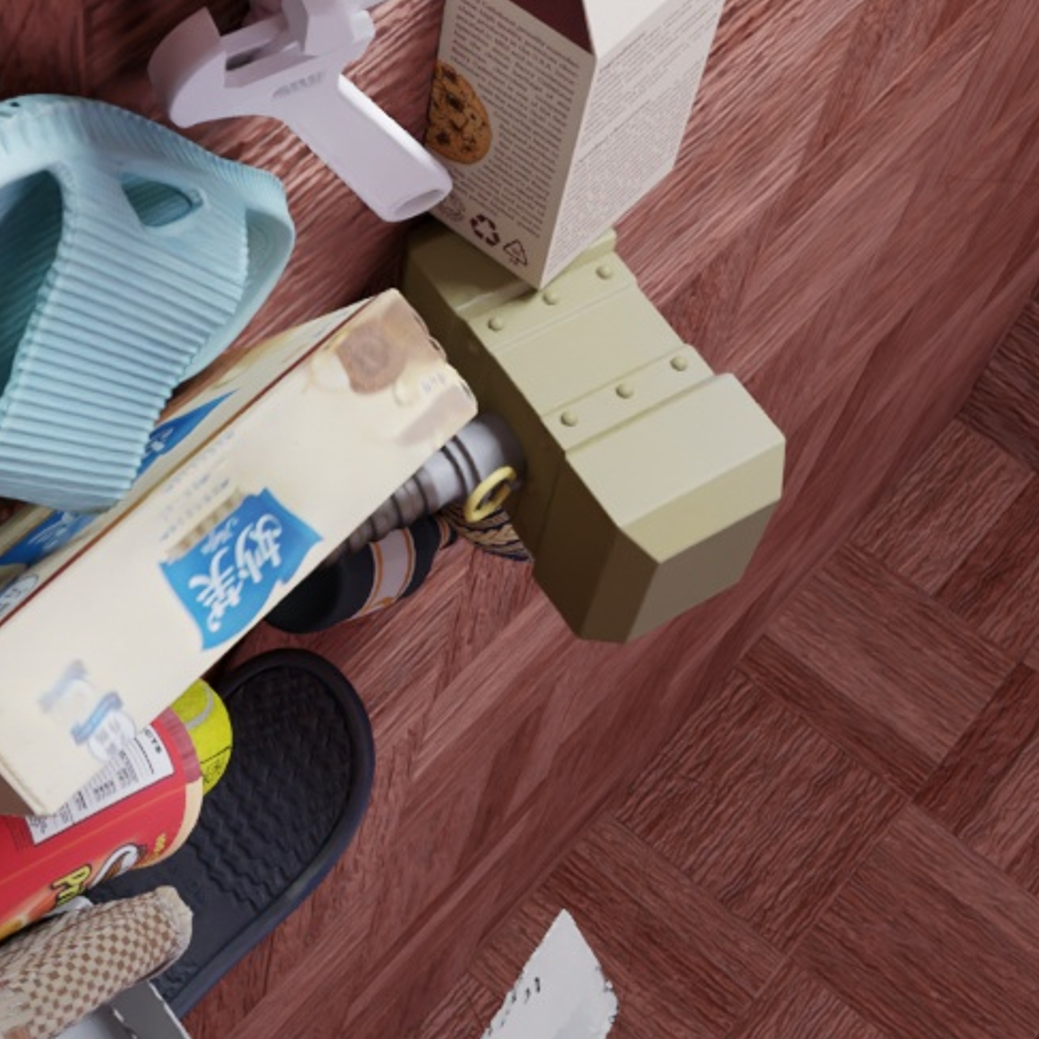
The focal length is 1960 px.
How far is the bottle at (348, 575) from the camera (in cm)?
101.1
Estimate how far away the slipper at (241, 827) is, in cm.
106.6
